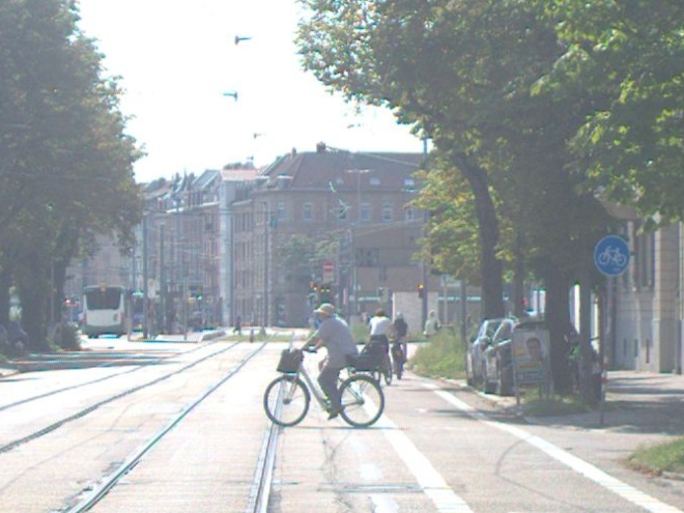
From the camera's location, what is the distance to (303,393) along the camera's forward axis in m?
49.1

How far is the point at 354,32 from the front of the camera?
65.6 meters

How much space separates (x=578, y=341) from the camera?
6187 cm

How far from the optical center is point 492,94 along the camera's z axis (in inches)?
2453

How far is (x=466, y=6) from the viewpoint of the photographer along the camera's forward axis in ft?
201

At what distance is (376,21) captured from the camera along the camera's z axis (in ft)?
215
